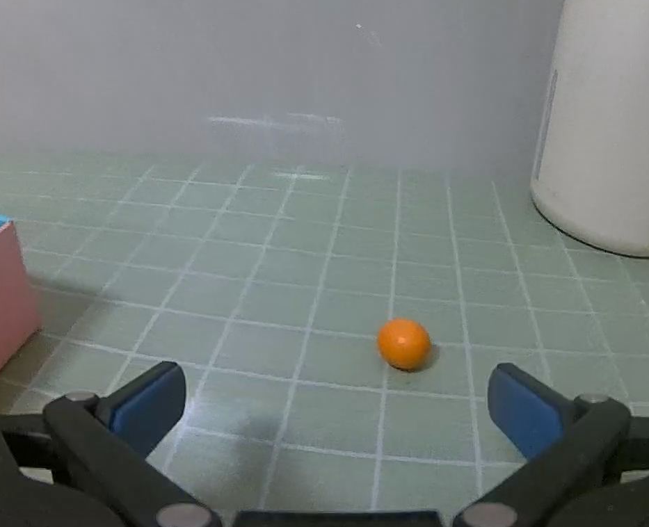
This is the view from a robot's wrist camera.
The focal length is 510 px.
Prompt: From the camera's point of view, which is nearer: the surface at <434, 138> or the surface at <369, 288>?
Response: The surface at <369, 288>

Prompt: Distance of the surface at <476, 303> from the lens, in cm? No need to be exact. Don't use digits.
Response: Twenty-five centimetres

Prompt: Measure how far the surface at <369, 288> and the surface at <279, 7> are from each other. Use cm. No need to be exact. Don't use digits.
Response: Twenty-six centimetres

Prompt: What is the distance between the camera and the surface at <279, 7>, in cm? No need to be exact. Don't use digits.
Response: Thirty-eight centimetres

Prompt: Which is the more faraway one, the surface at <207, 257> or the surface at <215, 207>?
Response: The surface at <215, 207>

